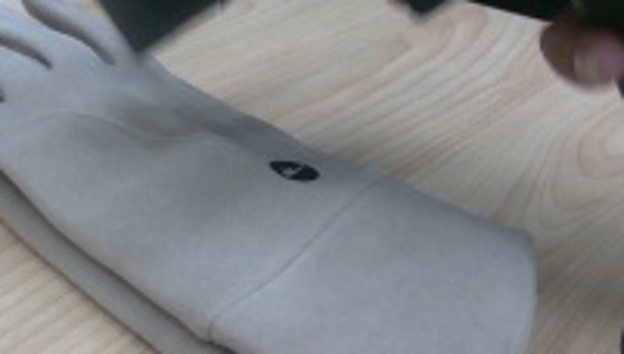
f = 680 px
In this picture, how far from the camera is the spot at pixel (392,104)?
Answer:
31.1 centimetres
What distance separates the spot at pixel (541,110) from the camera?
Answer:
32.0 centimetres
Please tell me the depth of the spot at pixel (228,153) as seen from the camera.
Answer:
20.9 centimetres
